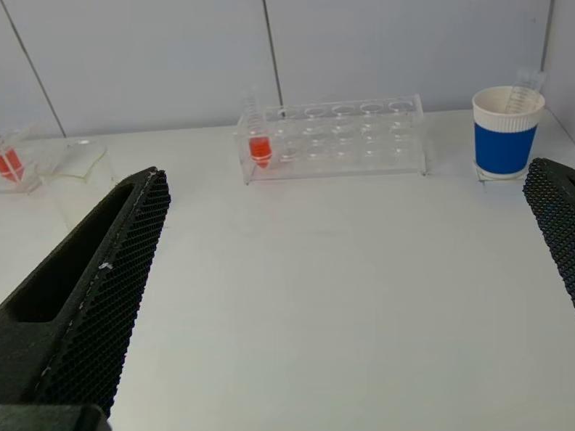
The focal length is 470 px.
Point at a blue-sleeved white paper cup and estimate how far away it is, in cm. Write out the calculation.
Pixel: (505, 130)
Opposite edges: (508, 85), (508, 178)
Size in pixels = 178 - 85 = 93 px
Physical size ≈ 10.9 cm
Distance from the camera = focal length * physical size / size in pixels = 470 * 10.9 / 93 = 55.1 cm
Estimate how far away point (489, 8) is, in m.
0.655
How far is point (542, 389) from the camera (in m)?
0.348
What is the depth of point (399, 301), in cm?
43.3
